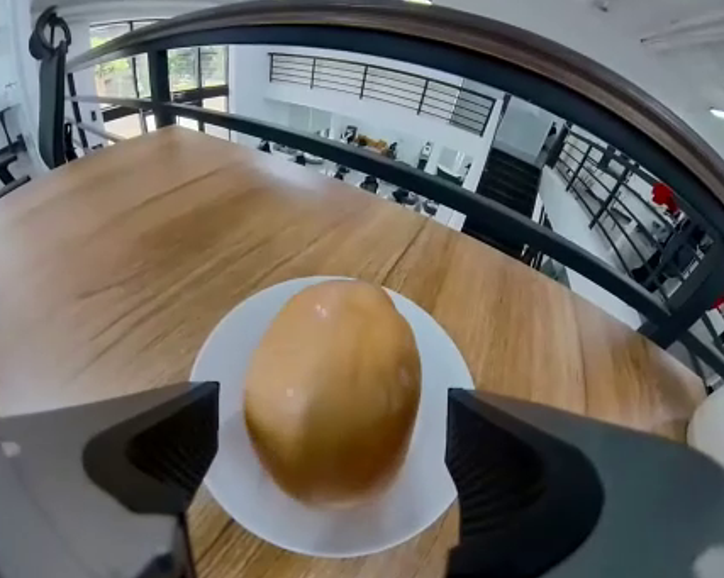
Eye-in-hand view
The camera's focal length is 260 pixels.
Under 1 in from the camera, the round golden-brown bread roll at (333, 383)? Yes or no? no
Looking at this photo, is pixel (302, 85) or the small white plate at (238, 343) farther from where the picture was taken? pixel (302, 85)
I want to know how far pixel (236, 456) is from the camera. Give it in inches. roughly 3.9 in
Pixel (219, 197) or pixel (143, 383), which one's closer? pixel (143, 383)
What's the depth of pixel (502, 402) in this frame? Give it in inches. roughly 2.7 in
Estimate the distance between the camera and pixel (565, 304). Give it in inches. roughly 9.3 in
Find the distance between pixel (319, 236) and the camera. Give it in inches. roughly 8.7 in
